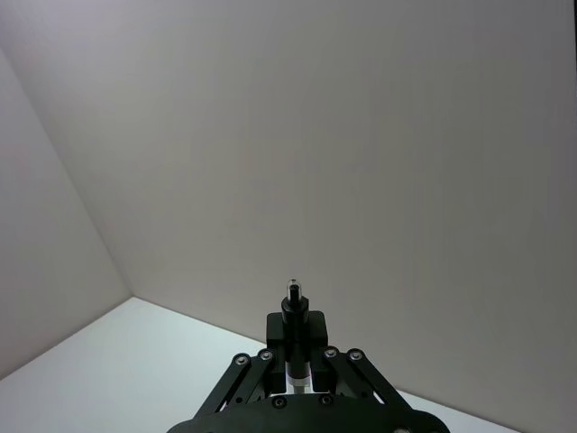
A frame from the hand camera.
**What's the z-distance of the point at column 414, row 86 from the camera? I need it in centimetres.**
27

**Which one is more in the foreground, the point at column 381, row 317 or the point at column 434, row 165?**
point at column 434, row 165

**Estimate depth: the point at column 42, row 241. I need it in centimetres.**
79

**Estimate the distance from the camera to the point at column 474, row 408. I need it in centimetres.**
38

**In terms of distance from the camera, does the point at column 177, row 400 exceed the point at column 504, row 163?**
Yep.

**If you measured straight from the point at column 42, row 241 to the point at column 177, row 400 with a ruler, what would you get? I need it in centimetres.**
51

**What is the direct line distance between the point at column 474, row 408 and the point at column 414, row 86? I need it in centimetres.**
34

